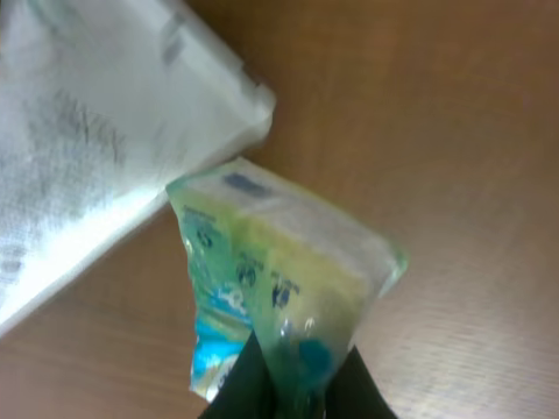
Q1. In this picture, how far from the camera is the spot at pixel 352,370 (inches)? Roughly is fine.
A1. That's 3 in.

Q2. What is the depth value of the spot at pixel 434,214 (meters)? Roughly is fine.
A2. It's roughly 0.16 m from the lens.

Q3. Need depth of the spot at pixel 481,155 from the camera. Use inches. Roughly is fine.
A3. About 6 in from the camera.

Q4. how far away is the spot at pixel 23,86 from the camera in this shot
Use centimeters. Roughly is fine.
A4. About 10 cm.

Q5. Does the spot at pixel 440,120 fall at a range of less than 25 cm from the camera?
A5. Yes.

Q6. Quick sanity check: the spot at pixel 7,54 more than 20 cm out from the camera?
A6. No.

